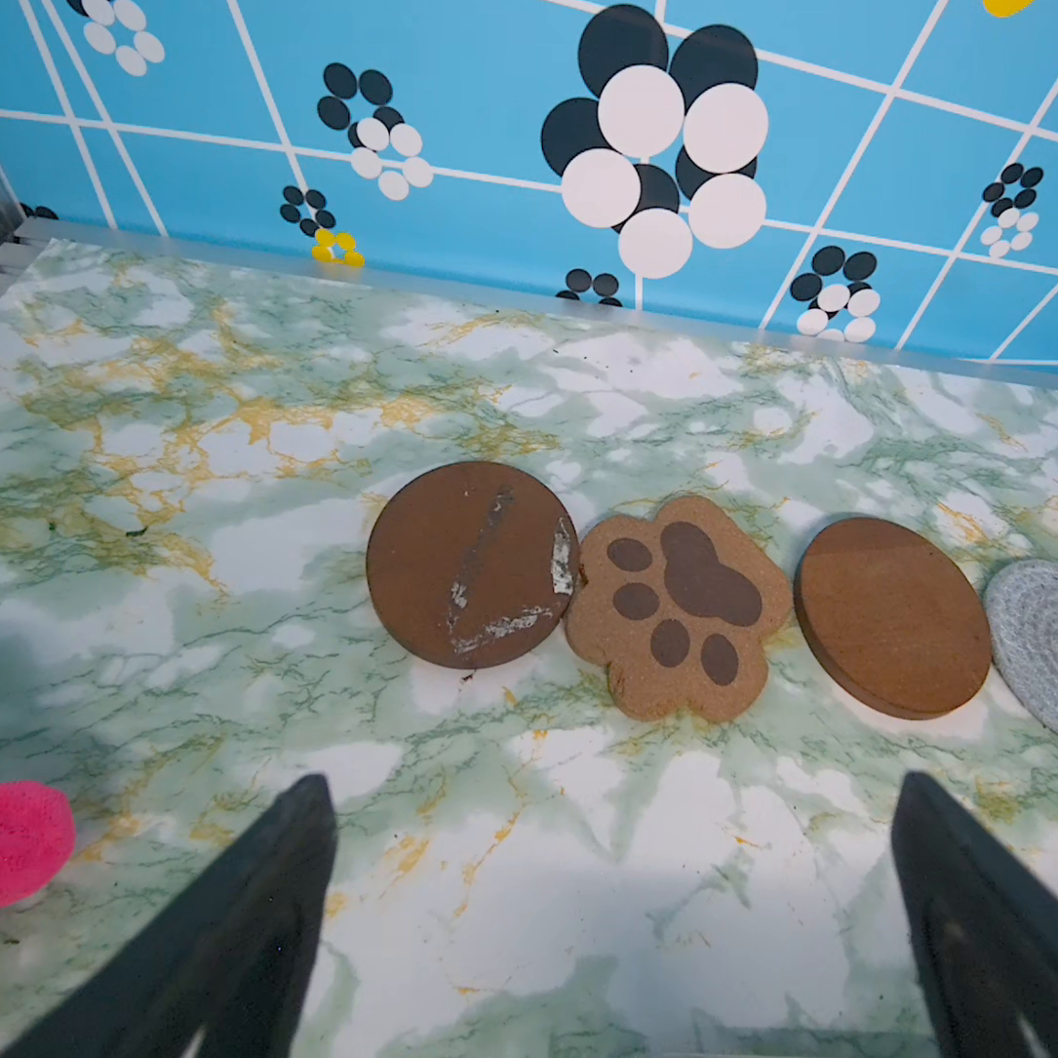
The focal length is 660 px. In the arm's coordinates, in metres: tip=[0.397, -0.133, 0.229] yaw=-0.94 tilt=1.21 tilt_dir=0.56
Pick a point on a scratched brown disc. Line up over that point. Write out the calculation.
Scratched brown disc: at (475, 535)
Where the gripper would land: (497, 971)
Error right in the image ≈ -0.031 m
Error up in the image ≈ 0.178 m
Image right, in the arm's axes = (cos(yaw), sin(yaw)) = (cos(-0.94), sin(-0.94)) = (0.590, -0.808)
Image up, in the arm's axes = (-sin(yaw), cos(yaw)) = (0.808, 0.590)
Move = error right * image right + error up * image up = -0.031 * (0.590, -0.808) + 0.178 * (0.808, 0.590) = (0.126, 0.130) m
Goal = tip + move = (0.397, -0.133) + (0.126, 0.130) = (0.523, -0.003) m
Distance to move = sqrt(0.126^2 + 0.130^2) = 0.181 m
Lined up before moving (within 0.02 m)? 0.181 >= 0.02, so no
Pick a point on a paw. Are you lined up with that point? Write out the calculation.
Paw: at (683, 601)
Where the gripper would land: (497, 971)
Error right in the image ≈ 0.085 m
Error up in the image ≈ 0.152 m
Image right, in the arm's axes = (cos(yaw), sin(yaw)) = (cos(-0.94), sin(-0.94)) = (0.590, -0.808)
Image up, in the arm's axes = (-sin(yaw), cos(yaw)) = (0.808, 0.590)
Move = error right * image right + error up * image up = 0.085 * (0.590, -0.808) + 0.152 * (0.808, 0.590) = (0.173, 0.021) m
Goal = tip + move = (0.397, -0.133) + (0.173, 0.021) = (0.570, -0.112) m
Distance to move = sqrt(0.173^2 + 0.021^2) = 0.174 m
Lined up (within 0.02 m)? 0.174 >= 0.02, so no
